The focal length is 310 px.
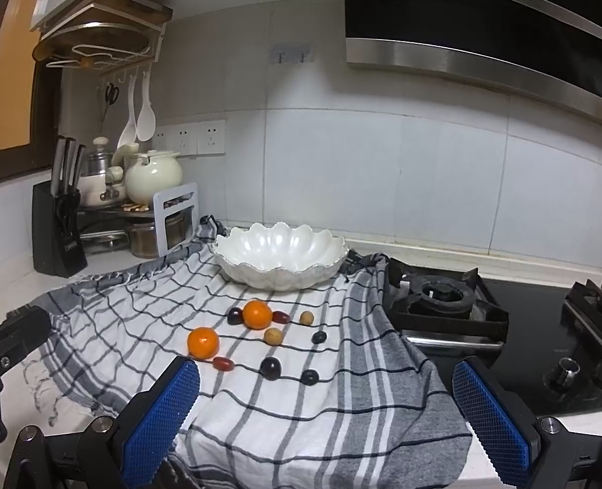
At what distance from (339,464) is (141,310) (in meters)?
0.416

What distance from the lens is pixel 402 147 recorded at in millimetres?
670

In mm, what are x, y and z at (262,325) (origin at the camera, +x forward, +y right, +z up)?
(454, -58, -121)

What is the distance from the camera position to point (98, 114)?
72.3 centimetres

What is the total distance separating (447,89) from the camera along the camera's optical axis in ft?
1.964

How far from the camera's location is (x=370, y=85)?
642 mm

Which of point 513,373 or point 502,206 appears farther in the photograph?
point 502,206

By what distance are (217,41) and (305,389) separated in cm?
82.9

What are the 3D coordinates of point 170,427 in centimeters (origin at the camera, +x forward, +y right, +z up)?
(8.4, -4.5, -5.9)

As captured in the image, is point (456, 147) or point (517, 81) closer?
point (517, 81)

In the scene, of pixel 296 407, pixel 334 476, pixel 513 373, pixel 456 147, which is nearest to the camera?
pixel 334 476

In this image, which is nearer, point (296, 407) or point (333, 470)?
point (333, 470)

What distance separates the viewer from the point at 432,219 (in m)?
0.705

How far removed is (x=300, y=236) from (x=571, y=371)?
636 mm

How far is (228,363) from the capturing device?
36.8cm

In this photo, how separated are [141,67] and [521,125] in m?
0.975

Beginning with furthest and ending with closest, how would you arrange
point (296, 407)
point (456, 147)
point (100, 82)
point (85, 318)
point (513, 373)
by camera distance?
point (100, 82) → point (456, 147) → point (85, 318) → point (513, 373) → point (296, 407)

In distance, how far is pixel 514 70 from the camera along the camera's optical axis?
0.448m

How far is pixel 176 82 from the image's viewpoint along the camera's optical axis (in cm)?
74.1

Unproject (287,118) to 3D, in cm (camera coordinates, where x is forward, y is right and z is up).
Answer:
(71.3, -3.8, 30.7)

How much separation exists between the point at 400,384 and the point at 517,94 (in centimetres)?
69.4

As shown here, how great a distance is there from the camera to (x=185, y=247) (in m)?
0.721

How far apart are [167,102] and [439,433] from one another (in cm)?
95.3
